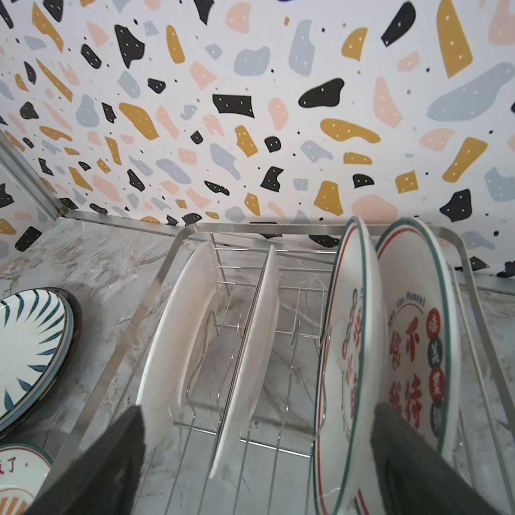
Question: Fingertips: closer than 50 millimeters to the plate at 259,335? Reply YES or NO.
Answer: NO

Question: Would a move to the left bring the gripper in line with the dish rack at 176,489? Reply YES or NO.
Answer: YES

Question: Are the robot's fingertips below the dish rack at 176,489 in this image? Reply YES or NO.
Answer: NO.

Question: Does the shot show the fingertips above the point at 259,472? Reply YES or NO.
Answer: YES.

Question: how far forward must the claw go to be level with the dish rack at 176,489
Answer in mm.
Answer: 96 millimeters ahead.

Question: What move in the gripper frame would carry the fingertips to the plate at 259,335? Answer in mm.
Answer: Go 1 millimeter right, 37 millimeters down and 80 millimeters forward.

